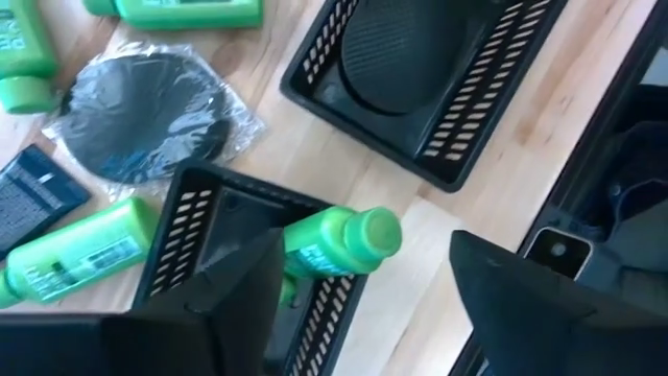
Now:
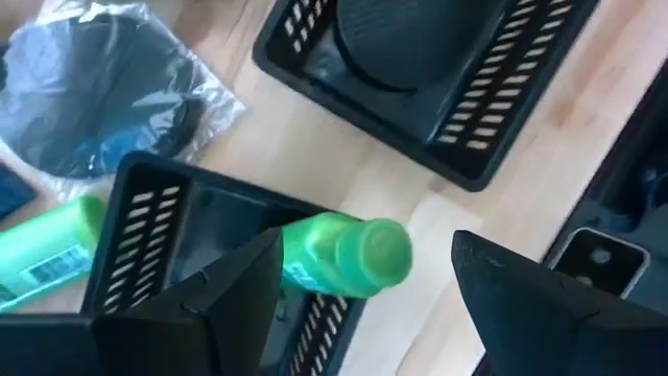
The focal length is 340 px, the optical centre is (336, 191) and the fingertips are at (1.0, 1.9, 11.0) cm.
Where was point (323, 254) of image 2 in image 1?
[334, 236]
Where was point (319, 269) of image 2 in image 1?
[331, 250]
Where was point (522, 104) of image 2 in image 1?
[487, 124]
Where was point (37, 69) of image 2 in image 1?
[101, 96]
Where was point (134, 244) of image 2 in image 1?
[177, 235]
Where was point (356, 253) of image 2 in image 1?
[361, 234]
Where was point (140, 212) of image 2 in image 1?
[184, 208]
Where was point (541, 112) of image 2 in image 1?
[506, 131]
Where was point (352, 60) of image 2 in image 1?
[353, 90]
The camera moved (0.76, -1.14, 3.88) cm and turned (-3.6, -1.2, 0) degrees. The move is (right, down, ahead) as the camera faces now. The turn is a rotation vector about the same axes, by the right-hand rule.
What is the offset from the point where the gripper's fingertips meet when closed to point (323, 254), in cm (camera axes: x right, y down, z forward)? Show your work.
Same point in image 1: (334, 236)
Lens distortion: small
With the camera's turn undone = (334, 236) rotated by (3.6, 1.2, 0) degrees = (341, 214)
Disparity in y = 214 - 254 = -40 px
Pixels from centre = 214 - 191 = 23 px
Depth = (focal length * move down - pixels from centre * move ahead) / disparity = (340 * (-1.14) - 23 * 3.88) / (-40) = (-387.6 - 89.24) / (-40) = -476.84 / (-40) = 11.9 cm
Right of the camera = (x - centre x) * depth / focal length = (323 - 336) * 11.9 / 340 = -0.5 cm
Down from the camera = (y - centre y) * depth / focal length = (254 - 191) * 11.9 / 340 = 2.2 cm
Offset = (right, down, depth) - fingertips = (-0.5, 2.2, 11.9) - (1.0, 1.9, 11.0) = (-1.5, 0.3, 0.9) cm
Would the fingertips close on that exact spot? maybe
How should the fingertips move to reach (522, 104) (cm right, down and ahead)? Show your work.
Same point in image 1: (487, 124)
Lens distortion: small
With the camera's turn undone = (487, 124) rotated by (3.6, 1.2, 0) degrees = (498, 101)
Disparity in x = 498 - 522 = -24 px
Pixels from centre = 498 - 336 = 162 px
Depth = (focal length * move right - pixels from centre * move ahead) / disparity = (340 * 0.76 - 162 * 3.88) / (-24) = (258.4 - 628.56) / (-24) = -370.16 / (-24) = 15.4 cm
Right of the camera = (x - centre x) * depth / focal length = (522 - 336) * 15.4 / 340 = 8.4 cm
Down from the camera = (y - centre y) * depth / focal length = (104 - 191) * 15.4 / 340 = -3.9 cm
Offset = (right, down, depth) - fingertips = (8.4, -3.9, 15.4) - (1.0, 1.9, 11.0) = (7.4, -5.8, 4.4) cm
Would the fingertips close on that exact spot? no
